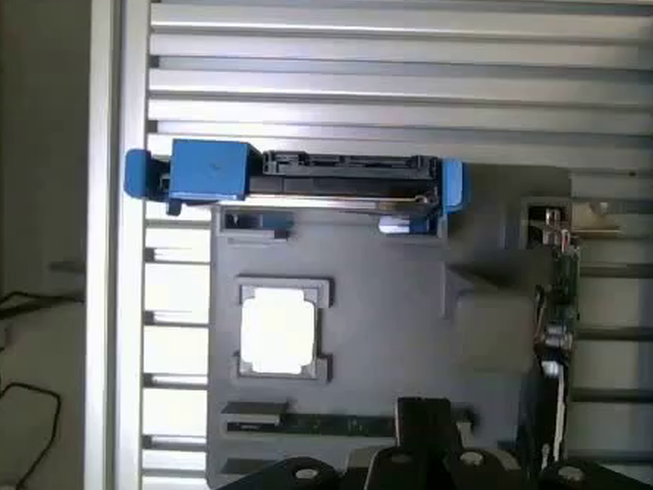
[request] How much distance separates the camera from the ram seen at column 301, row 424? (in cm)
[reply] I'd estimate 35.0 centimetres.
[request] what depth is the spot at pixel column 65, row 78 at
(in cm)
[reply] I'd estimate 121.0 centimetres.
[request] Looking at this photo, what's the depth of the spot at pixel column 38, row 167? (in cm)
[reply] About 122.3 centimetres from the camera.
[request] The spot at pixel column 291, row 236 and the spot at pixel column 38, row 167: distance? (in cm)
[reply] I'd say 104.6 centimetres.
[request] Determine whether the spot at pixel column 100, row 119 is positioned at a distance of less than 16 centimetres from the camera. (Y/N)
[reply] N
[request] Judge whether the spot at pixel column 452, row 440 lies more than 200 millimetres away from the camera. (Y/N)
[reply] N
